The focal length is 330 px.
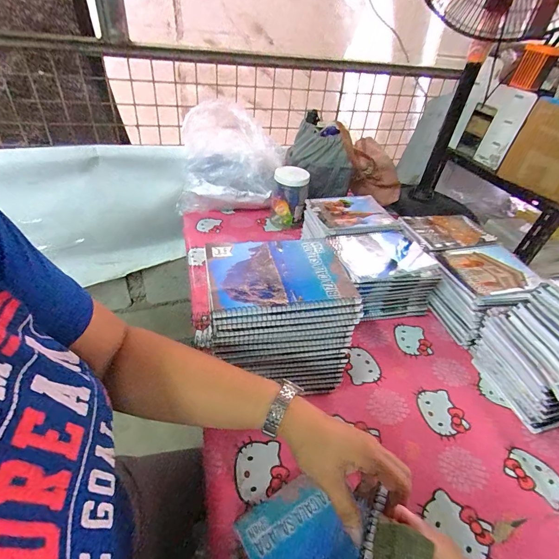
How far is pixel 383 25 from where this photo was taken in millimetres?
1222

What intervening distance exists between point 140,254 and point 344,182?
69.3cm

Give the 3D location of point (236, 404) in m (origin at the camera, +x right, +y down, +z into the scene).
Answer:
(-0.045, 0.130, 0.345)

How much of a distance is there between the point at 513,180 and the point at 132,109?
1108 mm

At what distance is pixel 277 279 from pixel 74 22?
91.9 cm

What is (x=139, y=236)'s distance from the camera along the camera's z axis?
1.053 metres

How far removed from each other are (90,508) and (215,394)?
0.136 metres

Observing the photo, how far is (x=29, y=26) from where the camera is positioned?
0.809 m

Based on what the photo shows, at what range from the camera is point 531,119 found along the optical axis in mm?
883

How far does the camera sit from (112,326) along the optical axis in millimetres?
355

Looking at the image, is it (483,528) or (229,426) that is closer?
(229,426)

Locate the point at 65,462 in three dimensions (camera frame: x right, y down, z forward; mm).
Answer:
(-148, 127, 230)

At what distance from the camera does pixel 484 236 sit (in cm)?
80.1

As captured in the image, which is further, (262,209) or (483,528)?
(262,209)

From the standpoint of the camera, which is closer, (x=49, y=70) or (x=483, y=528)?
(x=483, y=528)

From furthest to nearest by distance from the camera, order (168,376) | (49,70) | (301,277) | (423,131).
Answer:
(423,131) > (49,70) > (301,277) > (168,376)

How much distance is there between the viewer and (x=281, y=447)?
0.486 meters

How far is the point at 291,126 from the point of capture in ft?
3.383

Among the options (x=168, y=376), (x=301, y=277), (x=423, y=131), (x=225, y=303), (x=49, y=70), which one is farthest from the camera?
(x=423, y=131)

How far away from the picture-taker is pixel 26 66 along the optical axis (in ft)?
2.553

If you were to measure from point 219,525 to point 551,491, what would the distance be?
46.5 cm

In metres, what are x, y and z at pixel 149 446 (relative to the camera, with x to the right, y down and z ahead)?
(-0.206, 0.263, 0.525)

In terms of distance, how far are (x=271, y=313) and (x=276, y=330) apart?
3.4 cm
